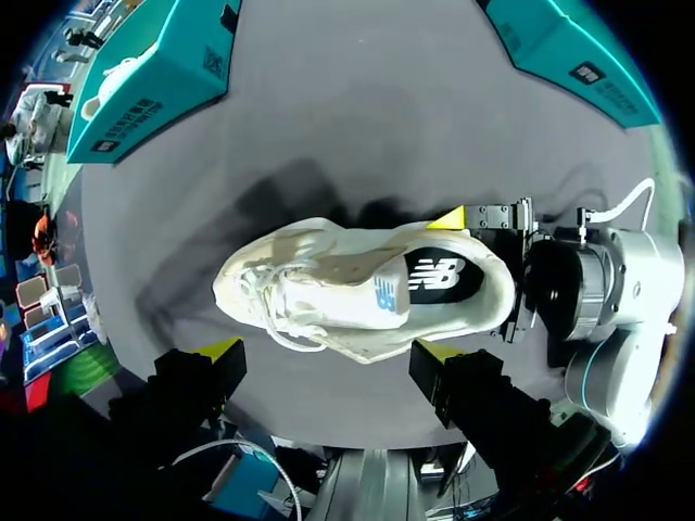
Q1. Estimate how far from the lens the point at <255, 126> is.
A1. 23.2 cm.

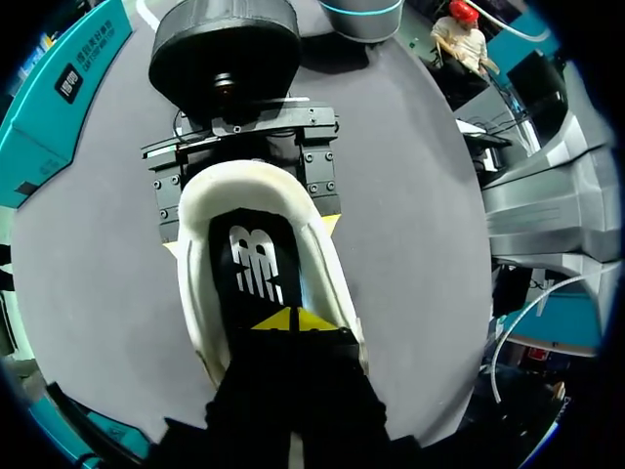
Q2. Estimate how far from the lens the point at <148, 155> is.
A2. 10.1 cm.

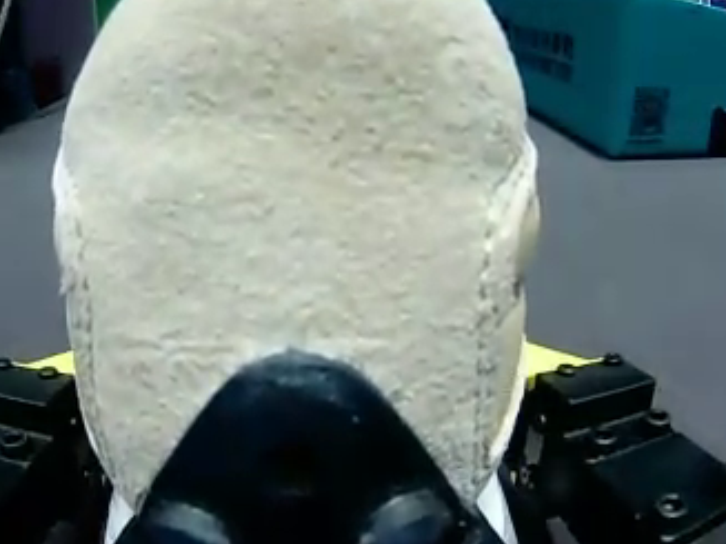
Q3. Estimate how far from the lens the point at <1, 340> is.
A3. 14.2 cm.

